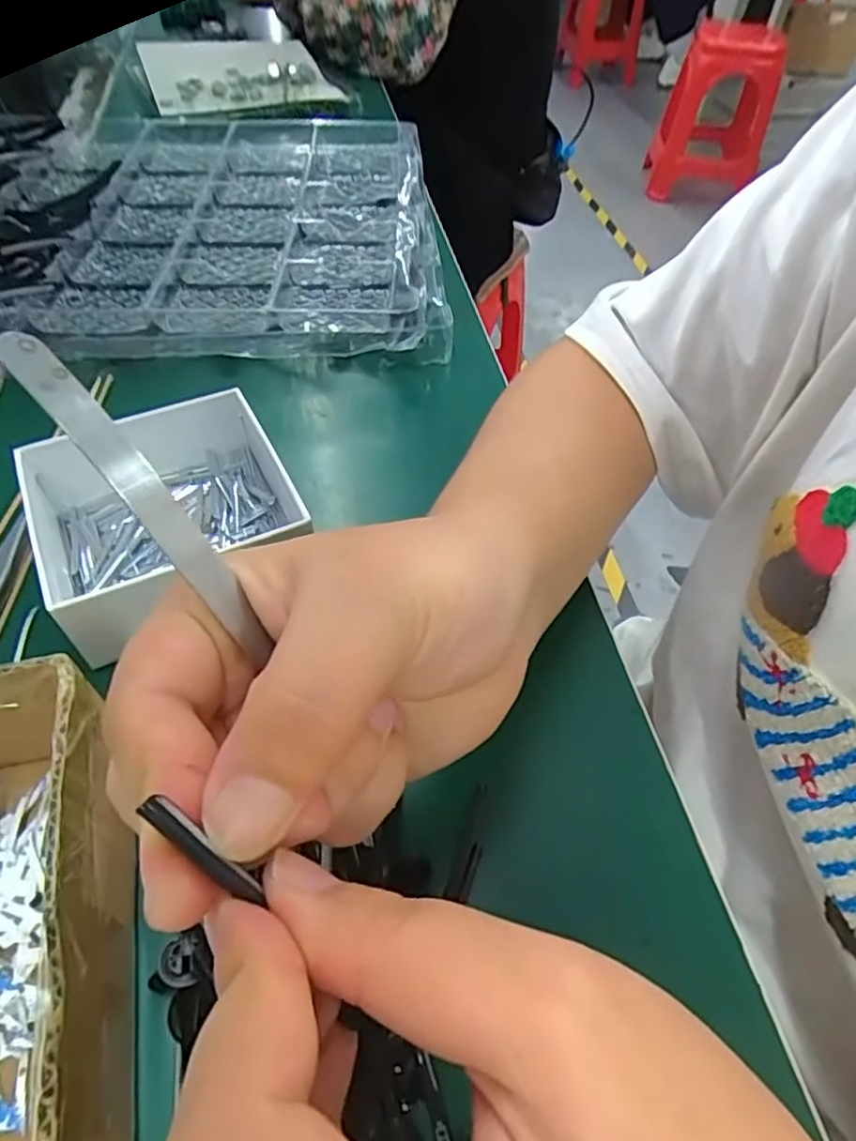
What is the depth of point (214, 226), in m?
0.452
